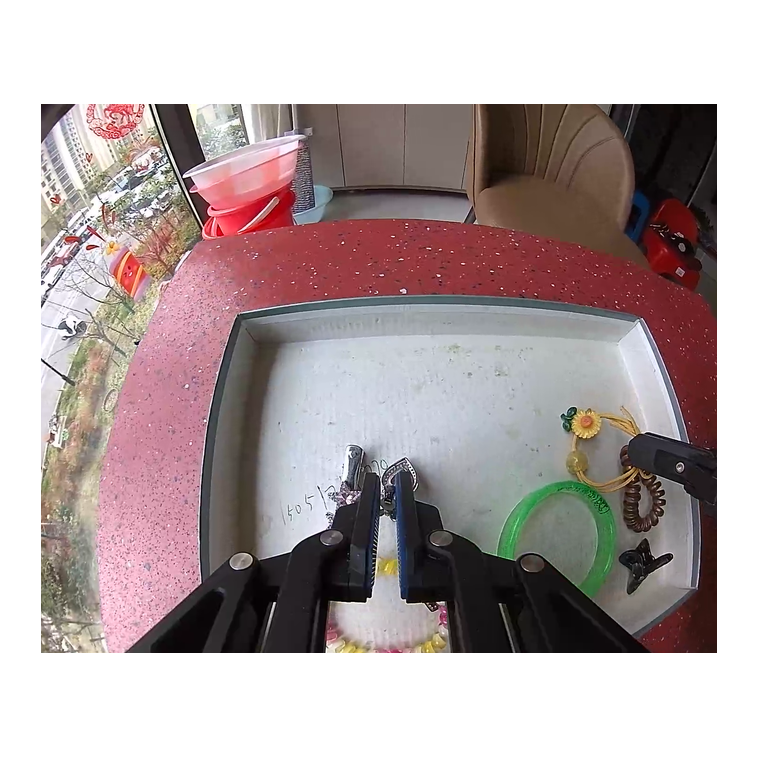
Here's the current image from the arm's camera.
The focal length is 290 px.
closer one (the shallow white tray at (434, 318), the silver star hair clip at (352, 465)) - the silver star hair clip
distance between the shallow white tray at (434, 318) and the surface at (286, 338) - 9.5 cm
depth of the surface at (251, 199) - 68.7 cm
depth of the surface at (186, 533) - 13.4 cm
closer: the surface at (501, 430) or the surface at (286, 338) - the surface at (501, 430)
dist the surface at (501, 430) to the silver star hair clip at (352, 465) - 8.6 cm
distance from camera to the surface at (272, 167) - 62.9 cm
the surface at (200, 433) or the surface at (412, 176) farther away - the surface at (412, 176)
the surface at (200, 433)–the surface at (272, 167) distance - 81.1 cm
